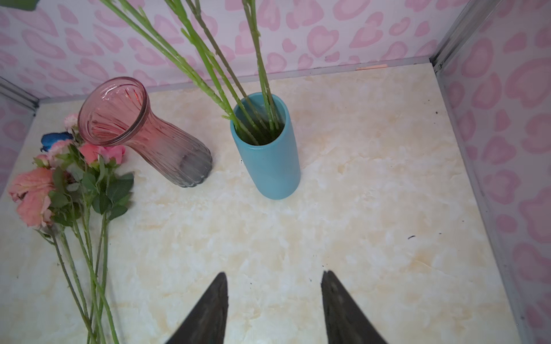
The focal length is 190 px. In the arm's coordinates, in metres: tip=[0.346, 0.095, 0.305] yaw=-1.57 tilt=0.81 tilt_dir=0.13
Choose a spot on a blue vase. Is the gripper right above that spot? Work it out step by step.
Blue vase: at (270, 161)
Spot straight below the gripper: (292, 254)
Error right in the image ≈ -0.016 m
Error up in the image ≈ 0.107 m
Image right, in the arm's axes = (cos(yaw), sin(yaw)) = (cos(-1.57), sin(-1.57)) = (0.001, -1.000)
Image up, in the arm's axes = (-sin(yaw), cos(yaw)) = (1.000, 0.001)
Move = error right · image right + error up · image up = -0.016 · (0.001, -1.000) + 0.107 · (1.000, 0.001) = (0.107, 0.016) m
Target = tip + move = (0.346, 0.095) + (0.107, 0.016) = (0.453, 0.111) m
Distance to move = √(0.107² + 0.016²) = 0.108 m
Lined up (within 0.02 m)? 0.108 ≥ 0.02, so no
